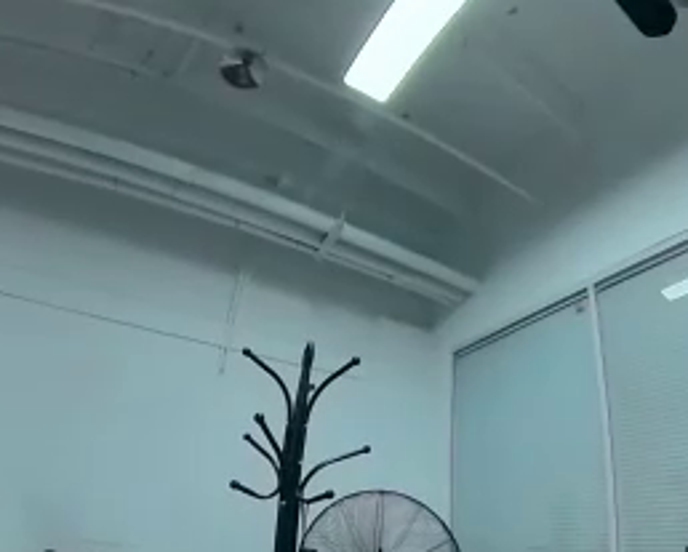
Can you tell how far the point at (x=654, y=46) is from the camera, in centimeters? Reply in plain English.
Looking through the camera, the point at (x=654, y=46) is about 179.1 centimeters away.

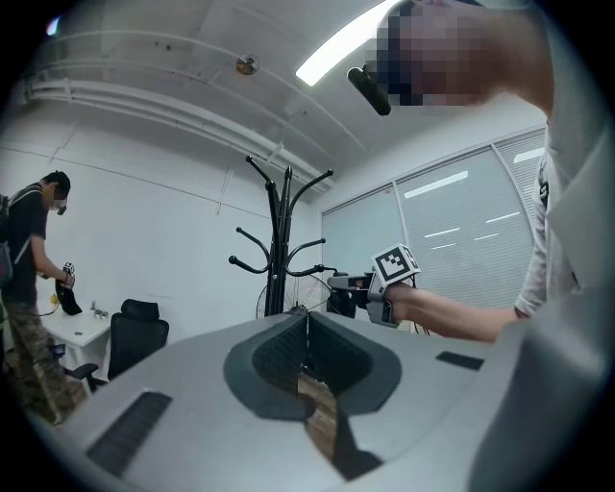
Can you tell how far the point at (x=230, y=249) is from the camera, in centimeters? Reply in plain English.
Looking through the camera, the point at (x=230, y=249) is about 145.5 centimeters away.

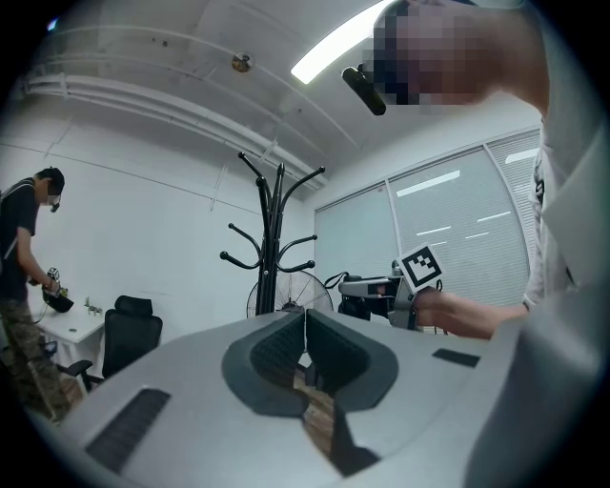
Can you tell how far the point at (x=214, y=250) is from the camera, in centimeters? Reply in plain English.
Looking through the camera, the point at (x=214, y=250) is about 136.3 centimeters away.

